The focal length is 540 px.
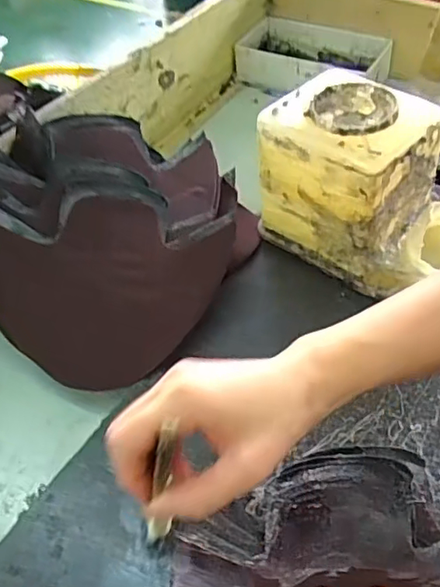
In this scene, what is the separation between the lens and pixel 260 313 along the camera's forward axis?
1.510 ft

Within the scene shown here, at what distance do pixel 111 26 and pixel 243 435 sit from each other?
262.5 cm

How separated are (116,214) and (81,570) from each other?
0.903 feet

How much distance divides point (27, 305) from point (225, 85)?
0.453 meters

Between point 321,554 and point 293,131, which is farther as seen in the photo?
point 293,131

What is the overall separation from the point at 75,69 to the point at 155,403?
1707mm

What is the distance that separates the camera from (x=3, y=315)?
0.447m

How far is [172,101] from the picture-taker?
685mm

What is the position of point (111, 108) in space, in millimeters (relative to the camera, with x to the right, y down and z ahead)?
(-108, -188, 606)

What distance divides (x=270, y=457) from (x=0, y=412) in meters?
0.277

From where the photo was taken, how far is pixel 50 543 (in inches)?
13.38

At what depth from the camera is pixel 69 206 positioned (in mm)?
480

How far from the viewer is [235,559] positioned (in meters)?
0.305

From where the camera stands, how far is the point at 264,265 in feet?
1.609

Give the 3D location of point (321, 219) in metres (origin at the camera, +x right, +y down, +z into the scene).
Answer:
(0.084, -0.057, 0.437)

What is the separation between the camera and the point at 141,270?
0.452 metres

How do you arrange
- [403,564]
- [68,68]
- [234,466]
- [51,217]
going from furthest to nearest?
[68,68], [51,217], [403,564], [234,466]

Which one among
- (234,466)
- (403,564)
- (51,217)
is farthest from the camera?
(51,217)

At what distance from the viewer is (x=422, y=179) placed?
0.432m

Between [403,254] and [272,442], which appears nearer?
[272,442]

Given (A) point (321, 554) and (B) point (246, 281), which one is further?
(B) point (246, 281)

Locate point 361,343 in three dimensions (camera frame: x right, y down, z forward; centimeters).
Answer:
(7.8, 2.8, 28.6)

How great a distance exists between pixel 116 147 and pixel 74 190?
0.064m
